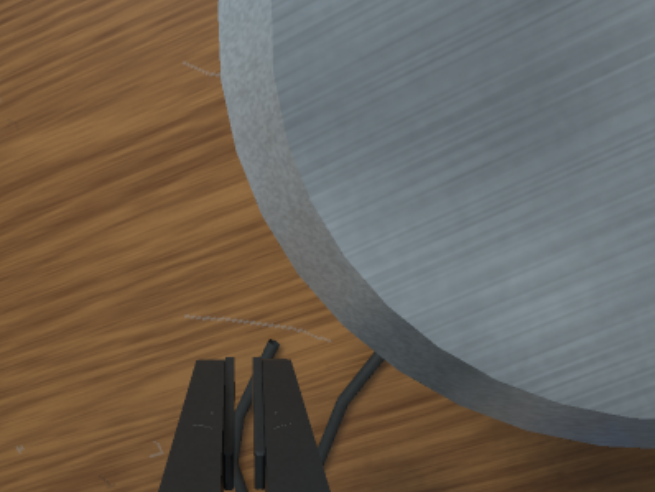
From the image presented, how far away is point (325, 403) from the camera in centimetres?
19.2

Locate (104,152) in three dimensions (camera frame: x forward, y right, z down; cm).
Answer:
(18.0, -5.7, -2.4)

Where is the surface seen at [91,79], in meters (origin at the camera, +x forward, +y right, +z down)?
(0.176, -0.060, -0.042)

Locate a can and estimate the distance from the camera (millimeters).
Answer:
[524,102], 41 millimeters

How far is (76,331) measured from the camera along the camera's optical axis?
0.193 metres

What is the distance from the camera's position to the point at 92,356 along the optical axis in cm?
19.4

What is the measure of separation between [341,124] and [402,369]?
0.017 meters

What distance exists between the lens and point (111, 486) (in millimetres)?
203

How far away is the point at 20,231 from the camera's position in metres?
0.187

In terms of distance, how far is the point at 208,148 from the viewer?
178 millimetres

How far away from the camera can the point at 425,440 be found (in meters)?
0.193

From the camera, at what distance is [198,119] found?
0.579 ft
